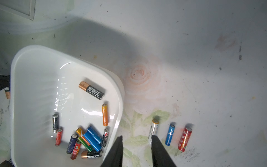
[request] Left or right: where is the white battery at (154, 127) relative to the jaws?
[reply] right
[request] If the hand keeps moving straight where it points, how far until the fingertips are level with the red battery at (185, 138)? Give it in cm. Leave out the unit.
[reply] 6.4
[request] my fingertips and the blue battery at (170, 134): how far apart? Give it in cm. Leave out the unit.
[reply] 13.1
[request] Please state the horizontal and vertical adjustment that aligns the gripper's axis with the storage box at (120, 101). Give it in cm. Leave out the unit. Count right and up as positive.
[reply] -2.0, 1.4
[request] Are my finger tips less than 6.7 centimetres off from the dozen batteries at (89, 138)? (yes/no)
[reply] No.
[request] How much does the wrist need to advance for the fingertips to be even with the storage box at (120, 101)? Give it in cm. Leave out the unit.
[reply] 4.2
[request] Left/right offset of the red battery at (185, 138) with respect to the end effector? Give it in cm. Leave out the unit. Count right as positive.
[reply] 10.3
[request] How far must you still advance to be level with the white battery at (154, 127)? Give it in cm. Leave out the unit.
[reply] 7.2
